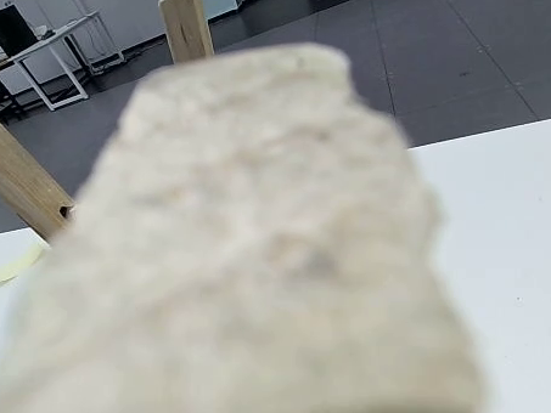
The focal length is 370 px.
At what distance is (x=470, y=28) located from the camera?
2049 mm

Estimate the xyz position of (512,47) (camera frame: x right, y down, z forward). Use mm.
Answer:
(1039, -694, 1755)

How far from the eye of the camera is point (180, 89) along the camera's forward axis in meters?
0.079

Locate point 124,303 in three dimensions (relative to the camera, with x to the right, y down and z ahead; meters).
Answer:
(-0.023, 0.015, 0.055)

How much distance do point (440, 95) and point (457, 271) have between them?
5.214 ft

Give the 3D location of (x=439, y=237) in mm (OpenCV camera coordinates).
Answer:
(135, 26, 315)

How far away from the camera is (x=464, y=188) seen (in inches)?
13.85

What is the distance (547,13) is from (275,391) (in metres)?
2.419

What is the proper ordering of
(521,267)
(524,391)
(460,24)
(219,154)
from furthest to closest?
(460,24)
(521,267)
(524,391)
(219,154)

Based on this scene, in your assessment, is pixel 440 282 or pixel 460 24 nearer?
pixel 440 282

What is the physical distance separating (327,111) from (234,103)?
0.061 feet

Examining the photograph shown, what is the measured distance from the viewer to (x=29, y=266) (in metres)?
0.492

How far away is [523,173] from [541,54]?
65.97 inches

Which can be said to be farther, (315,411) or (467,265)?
(467,265)

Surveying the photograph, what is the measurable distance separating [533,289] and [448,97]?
157.5cm

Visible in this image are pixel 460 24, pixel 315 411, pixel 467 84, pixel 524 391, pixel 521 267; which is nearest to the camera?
pixel 315 411

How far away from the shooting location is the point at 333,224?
6.0 cm

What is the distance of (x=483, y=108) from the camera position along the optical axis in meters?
1.521

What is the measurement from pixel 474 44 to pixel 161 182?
87.60 inches

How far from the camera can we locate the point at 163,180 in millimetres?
66

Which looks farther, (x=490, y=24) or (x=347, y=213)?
(x=490, y=24)

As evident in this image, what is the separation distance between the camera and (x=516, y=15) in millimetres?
1982

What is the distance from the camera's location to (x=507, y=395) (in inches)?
8.56
